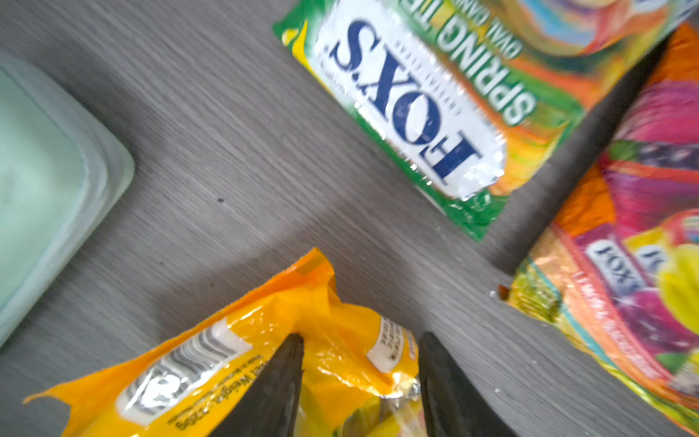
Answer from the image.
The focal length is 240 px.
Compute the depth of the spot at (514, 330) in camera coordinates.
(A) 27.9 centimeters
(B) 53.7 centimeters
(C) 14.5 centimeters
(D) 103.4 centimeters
C
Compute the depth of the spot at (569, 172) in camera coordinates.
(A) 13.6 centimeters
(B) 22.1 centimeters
A
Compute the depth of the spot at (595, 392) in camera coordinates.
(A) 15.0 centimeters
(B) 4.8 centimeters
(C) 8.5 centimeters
A
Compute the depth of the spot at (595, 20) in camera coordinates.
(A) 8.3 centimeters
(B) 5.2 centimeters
A
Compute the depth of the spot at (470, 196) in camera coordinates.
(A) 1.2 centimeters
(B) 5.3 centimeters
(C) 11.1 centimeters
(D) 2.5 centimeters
C
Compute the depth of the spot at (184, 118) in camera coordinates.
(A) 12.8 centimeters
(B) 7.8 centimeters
A
